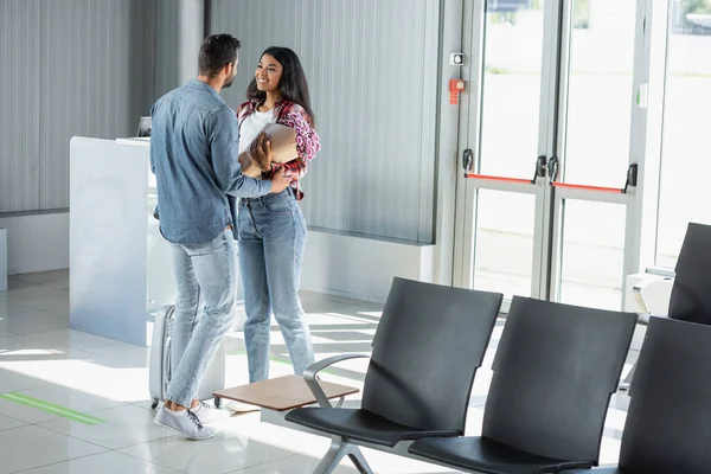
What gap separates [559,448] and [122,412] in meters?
2.61

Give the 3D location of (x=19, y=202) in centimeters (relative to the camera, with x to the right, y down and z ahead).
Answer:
(-285, -30, 992)

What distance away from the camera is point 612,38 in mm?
7758

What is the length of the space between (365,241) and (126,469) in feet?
14.1

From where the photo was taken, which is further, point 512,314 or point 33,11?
point 33,11

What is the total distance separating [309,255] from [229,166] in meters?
4.37

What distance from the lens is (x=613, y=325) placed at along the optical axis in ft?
12.8

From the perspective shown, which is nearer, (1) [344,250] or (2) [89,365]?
(2) [89,365]

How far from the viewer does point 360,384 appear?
6.39 metres

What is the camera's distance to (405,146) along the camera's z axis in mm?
8883

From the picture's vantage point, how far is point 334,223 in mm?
9438

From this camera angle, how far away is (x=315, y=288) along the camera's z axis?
933cm

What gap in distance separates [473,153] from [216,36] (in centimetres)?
371

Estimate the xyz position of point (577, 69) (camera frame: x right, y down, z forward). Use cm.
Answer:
(151, -114, 796)

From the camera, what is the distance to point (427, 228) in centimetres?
884

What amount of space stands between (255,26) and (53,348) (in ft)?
12.8

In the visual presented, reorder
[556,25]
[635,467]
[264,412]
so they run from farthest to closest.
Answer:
1. [556,25]
2. [264,412]
3. [635,467]

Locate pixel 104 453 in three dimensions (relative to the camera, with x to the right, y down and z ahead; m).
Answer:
(-1.10, 0.95, 5.13)

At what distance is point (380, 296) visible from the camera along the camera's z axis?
891cm

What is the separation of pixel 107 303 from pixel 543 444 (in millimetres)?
4013

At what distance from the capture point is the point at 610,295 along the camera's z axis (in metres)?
7.98

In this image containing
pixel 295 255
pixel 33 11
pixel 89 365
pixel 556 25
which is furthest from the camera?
pixel 33 11

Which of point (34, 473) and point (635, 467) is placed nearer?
point (635, 467)
